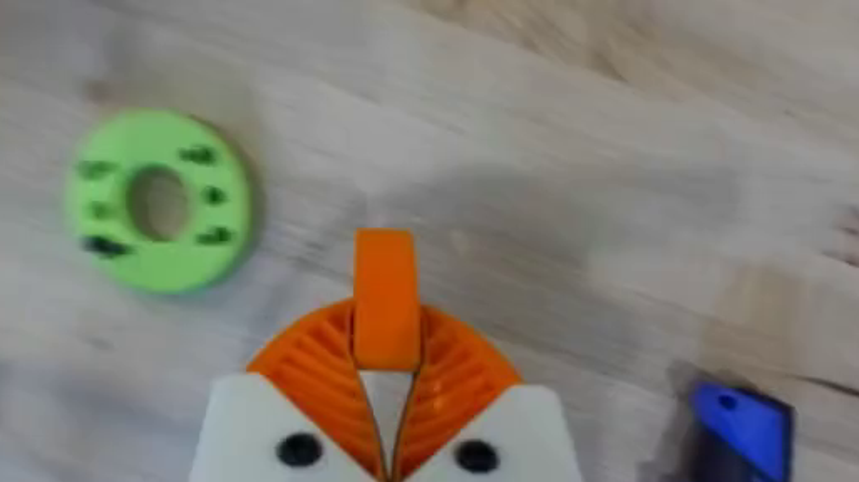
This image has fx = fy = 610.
Measured across, the green disc located at (149, 141) comes to 9.0 cm.
The camera sees the green disc located at (149, 141) at a depth of 29.1 cm.
